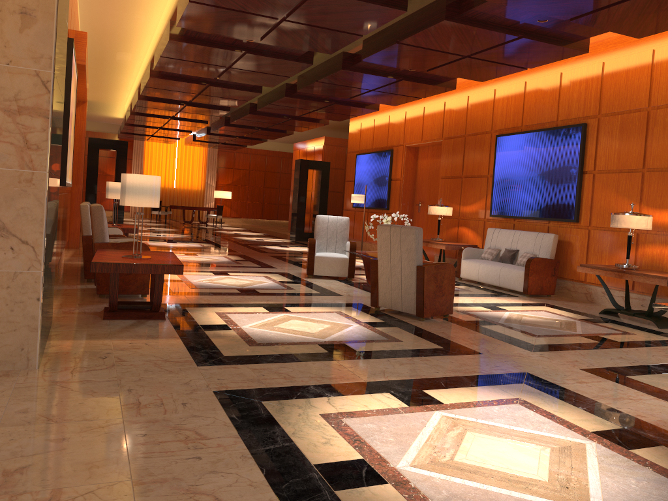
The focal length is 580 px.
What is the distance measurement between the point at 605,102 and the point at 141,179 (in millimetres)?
6484

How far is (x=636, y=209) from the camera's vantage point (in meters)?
7.61

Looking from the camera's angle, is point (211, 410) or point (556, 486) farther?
point (211, 410)

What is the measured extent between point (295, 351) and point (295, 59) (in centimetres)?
569

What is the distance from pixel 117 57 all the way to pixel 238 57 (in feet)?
18.4

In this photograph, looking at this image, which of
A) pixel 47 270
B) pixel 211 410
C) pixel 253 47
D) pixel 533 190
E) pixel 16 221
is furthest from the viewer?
pixel 533 190

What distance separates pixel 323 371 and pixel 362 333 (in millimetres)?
1303

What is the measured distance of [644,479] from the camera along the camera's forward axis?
8.36 feet

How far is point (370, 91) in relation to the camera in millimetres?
10678

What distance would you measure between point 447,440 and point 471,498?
1.87ft

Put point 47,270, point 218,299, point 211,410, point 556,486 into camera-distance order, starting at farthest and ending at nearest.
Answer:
point 218,299 > point 47,270 > point 211,410 > point 556,486

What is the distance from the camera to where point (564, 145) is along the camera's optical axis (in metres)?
8.76

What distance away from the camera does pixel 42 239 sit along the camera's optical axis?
3471 mm

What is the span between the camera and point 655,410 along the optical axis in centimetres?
354

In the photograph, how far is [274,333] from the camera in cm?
493

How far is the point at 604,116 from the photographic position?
26.9 ft

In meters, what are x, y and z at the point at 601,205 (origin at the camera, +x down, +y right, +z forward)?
(-0.31, 3.76, 8.14)

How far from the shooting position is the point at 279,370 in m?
3.82

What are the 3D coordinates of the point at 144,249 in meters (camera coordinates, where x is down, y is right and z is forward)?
(0.23, -1.99, 6.08)

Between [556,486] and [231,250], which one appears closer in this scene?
[556,486]

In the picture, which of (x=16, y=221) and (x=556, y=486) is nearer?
(x=556, y=486)

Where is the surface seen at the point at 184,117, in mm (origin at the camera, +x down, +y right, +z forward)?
(-3019, -4123, 15919)

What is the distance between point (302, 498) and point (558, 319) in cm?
521
